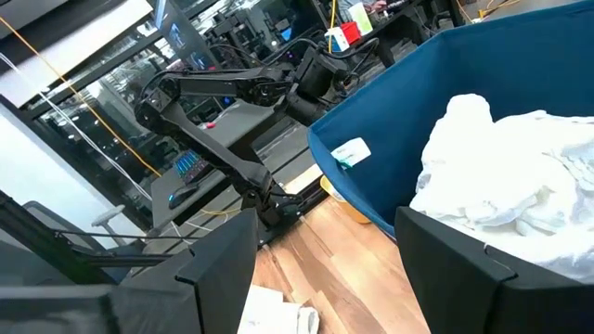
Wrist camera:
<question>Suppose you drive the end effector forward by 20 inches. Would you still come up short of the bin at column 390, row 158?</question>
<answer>nope</answer>
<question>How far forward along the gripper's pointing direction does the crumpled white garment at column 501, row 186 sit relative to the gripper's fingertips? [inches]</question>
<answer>6.2 inches</answer>
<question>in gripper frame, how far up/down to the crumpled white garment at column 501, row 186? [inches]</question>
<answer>2.3 inches down</answer>
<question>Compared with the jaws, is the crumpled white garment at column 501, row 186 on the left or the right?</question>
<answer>right</answer>
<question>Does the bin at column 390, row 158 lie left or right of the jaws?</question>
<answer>right</answer>
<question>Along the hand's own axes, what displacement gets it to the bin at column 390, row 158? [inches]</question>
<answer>4.8 inches right, then 3.6 inches down, then 13.4 inches forward</answer>
